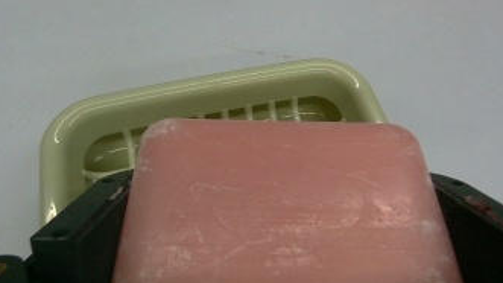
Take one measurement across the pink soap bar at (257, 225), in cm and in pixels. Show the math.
Actual size: about 6.8 cm
Edge pixels: (126, 224), (446, 228)
Size in the image = sqrt((446 - 126)^2 + (228 - 224)^2) = 320 px
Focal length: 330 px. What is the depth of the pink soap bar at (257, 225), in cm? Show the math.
Distance = focal length * actual size / size in the image = 330 * 6.8 / 320 = 7.0 cm
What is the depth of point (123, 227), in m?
0.071
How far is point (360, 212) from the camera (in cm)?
6.9
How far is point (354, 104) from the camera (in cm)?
12.5
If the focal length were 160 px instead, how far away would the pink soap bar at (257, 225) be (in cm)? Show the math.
Distance = focal length * actual size / size in the image = 160 * 6.8 / 320 = 3.4 cm
